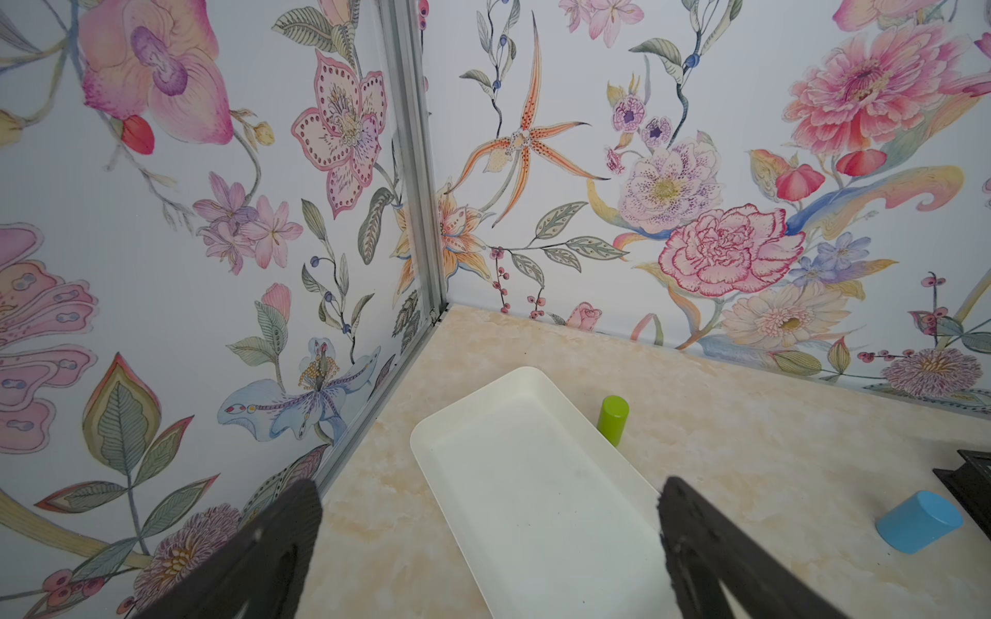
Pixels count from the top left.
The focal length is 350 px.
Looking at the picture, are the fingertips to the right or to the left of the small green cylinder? left
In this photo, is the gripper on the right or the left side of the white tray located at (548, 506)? left
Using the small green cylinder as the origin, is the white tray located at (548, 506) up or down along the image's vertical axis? down
